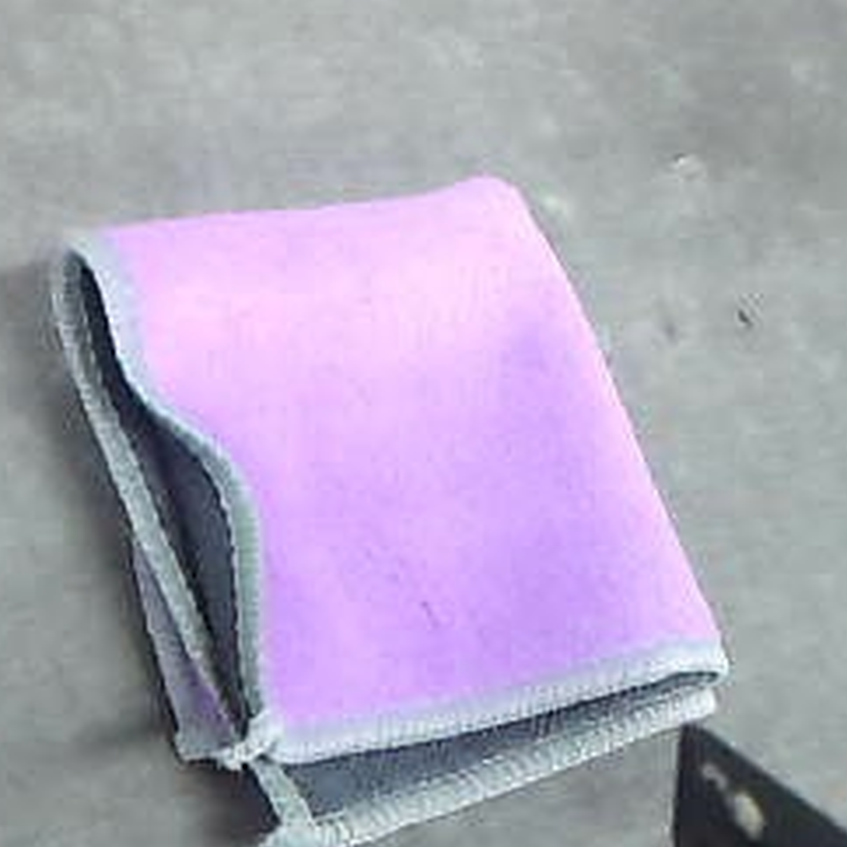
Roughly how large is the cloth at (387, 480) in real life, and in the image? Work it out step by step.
Real size ≈ 12.5 cm
Endpoints: (311, 212), (478, 795)
Size in the image = √((478 - 311)² + (795 - 212)²) = 606 px
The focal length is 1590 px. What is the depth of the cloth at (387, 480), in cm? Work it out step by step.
Distance = focal length · real size / size in the image = 1590 · 12.5 / 606 = 32.8 cm
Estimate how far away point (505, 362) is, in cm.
35.2
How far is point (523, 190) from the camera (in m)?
0.41
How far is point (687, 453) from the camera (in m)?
0.38
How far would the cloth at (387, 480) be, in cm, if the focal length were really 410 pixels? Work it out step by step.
Distance = focal length · real size / size in the image = 410 · 12.5 / 606 = 8.5 cm
